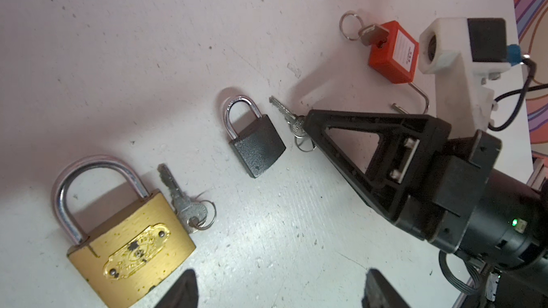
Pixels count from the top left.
Operator: To be placed on the brass padlock at (133, 250), does the small black padlock at (258, 145) have to go down or up in the frame?
Robot: Down.
Operator: would the gripper's fingertips end up short of the small black padlock at (258, 145) after going 7 cm forward? (yes/no)
Robot: Yes.
Operator: which way does the brass padlock at (133, 250) need to move to get to the small black padlock at (258, 145)? left or right?
Robot: Right.
Operator: Judging by the picture, is the gripper right of the small key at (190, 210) or left of it?
Robot: Right.
Operator: In the photo, compared with the small black padlock at (258, 145), is the small key down or up?
Robot: Down.
